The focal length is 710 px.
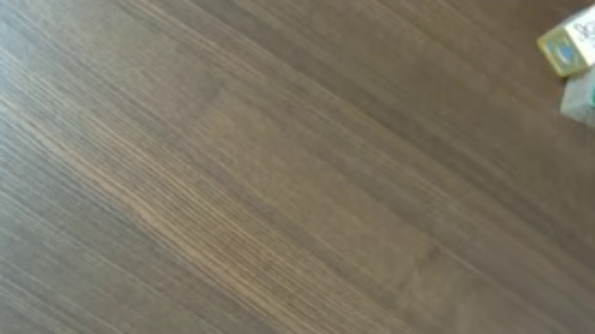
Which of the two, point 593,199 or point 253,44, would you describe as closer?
point 253,44

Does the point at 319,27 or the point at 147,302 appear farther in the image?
the point at 319,27

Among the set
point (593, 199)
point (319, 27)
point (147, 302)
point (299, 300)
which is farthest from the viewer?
point (593, 199)

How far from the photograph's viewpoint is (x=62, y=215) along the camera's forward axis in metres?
0.399

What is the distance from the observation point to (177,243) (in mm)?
416

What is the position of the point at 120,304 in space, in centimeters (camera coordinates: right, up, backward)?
(-10.3, -8.0, -40.1)

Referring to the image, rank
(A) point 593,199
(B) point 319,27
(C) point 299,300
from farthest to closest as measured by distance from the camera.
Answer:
(A) point 593,199, (B) point 319,27, (C) point 299,300

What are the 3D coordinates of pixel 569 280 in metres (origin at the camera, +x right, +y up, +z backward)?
(0.176, -0.075, -0.485)

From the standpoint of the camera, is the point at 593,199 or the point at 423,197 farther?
the point at 593,199

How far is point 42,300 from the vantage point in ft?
1.275

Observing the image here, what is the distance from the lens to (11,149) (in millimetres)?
397

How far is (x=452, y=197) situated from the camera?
0.471 meters

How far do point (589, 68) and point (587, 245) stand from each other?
115 millimetres

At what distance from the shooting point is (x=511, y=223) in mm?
480

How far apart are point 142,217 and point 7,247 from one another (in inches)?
3.15

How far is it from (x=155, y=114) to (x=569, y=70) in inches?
10.74

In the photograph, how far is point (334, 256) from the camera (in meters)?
0.442

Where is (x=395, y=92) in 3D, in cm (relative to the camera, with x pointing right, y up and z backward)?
(6.1, 4.7, -47.1)

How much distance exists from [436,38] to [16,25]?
0.875 ft

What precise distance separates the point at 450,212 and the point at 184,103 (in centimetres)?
18.3

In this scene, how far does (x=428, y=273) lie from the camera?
0.458 m

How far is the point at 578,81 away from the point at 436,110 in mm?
95

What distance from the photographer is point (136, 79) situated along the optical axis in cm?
42.4
